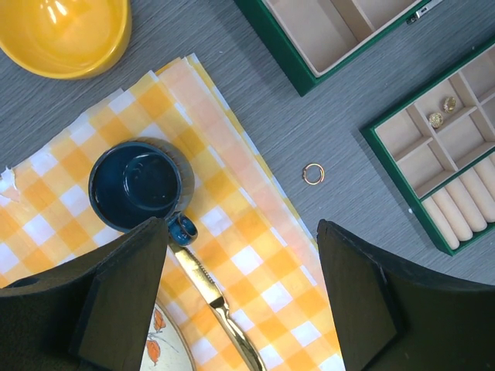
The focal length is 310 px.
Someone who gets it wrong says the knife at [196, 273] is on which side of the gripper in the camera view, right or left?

right

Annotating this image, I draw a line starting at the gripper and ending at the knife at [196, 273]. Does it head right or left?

left

